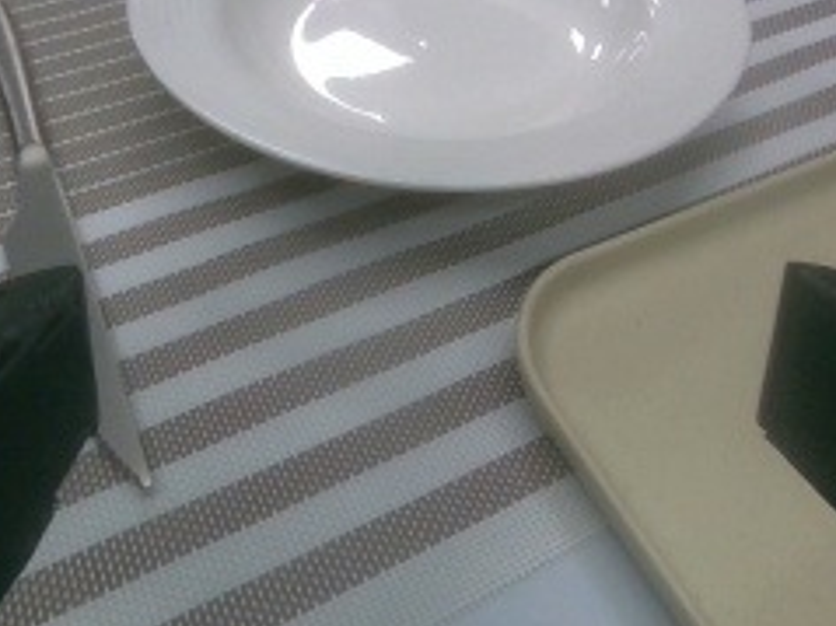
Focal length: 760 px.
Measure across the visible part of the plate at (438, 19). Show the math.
Physical span ≈ 20.3 cm
Edge pixels: (131, 20), (746, 20)
Span in the image = 746 - 131 = 615 px
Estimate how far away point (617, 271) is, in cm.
21.7
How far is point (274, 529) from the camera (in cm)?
17.5
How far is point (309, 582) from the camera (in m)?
0.17
